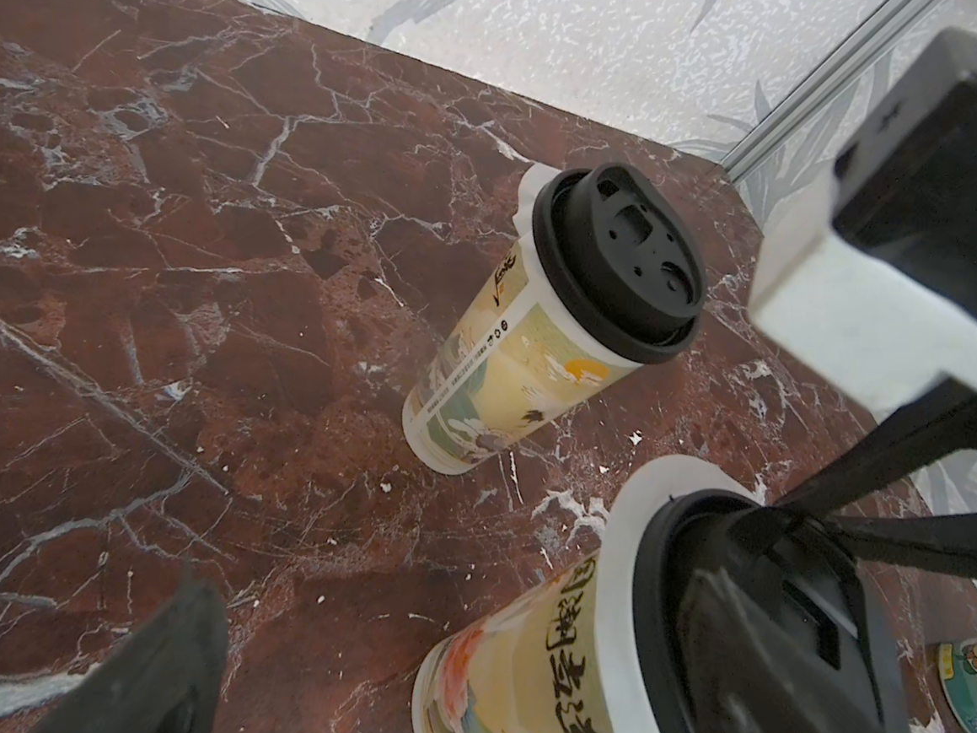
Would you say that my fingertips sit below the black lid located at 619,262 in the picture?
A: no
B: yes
B
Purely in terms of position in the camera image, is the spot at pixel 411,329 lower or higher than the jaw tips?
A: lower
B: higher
B
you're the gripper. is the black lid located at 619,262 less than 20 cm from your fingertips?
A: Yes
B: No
A
